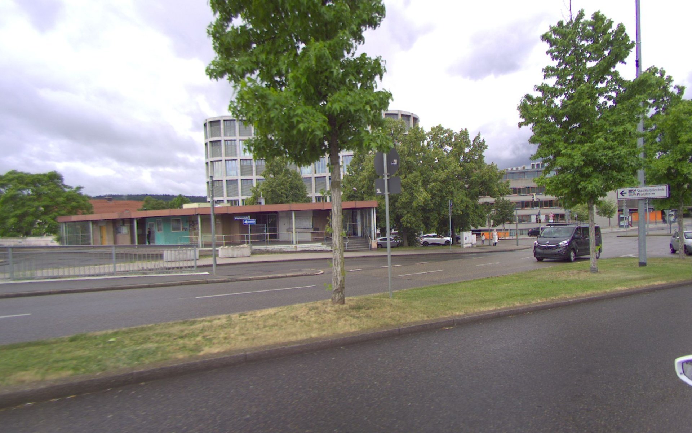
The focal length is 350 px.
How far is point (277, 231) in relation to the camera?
31299 millimetres

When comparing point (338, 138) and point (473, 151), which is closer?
point (338, 138)

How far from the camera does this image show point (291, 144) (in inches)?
230

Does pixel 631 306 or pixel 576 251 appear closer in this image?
pixel 631 306

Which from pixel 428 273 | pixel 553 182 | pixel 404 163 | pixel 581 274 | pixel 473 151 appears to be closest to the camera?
pixel 581 274

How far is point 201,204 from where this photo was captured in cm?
2721

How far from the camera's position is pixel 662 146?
50.4 feet

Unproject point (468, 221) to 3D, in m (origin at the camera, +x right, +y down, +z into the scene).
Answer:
(11.60, 0.17, 34.50)

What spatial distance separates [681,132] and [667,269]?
21.8 feet

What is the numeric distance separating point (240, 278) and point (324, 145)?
25.5 feet

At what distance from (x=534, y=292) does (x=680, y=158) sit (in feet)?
41.9

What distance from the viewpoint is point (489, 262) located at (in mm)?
17542

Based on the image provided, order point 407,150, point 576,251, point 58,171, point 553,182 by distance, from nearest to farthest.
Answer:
point 553,182 → point 576,251 → point 407,150 → point 58,171

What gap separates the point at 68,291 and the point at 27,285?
1.19m

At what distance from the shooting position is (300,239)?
1122 inches

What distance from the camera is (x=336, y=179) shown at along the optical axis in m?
5.77

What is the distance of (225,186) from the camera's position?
220ft

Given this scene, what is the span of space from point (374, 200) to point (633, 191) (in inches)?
669

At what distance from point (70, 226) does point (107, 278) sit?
106 feet

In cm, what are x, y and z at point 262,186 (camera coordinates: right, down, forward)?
(-924, -343, 3829)

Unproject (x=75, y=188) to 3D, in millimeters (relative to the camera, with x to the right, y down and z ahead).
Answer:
(-33904, -3705, 44086)

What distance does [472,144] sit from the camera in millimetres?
34817

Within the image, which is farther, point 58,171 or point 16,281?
point 58,171
